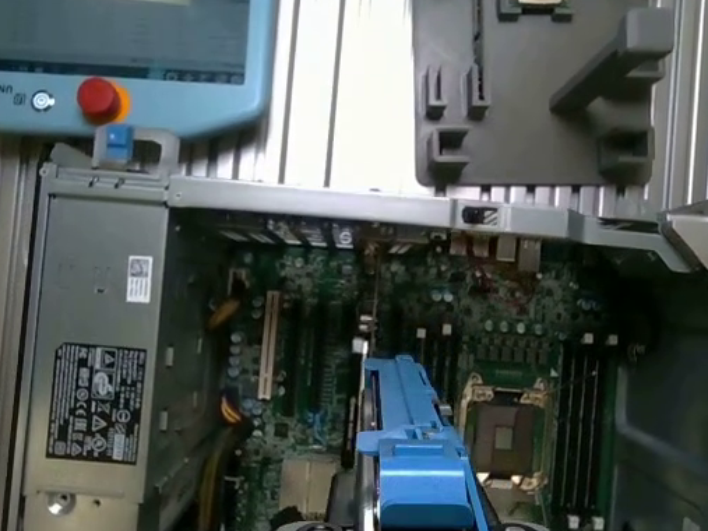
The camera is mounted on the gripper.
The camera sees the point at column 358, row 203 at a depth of 0.30 meters.
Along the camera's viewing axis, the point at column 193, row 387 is 0.38 meters out.
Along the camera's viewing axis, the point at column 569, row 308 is 0.45 meters out.
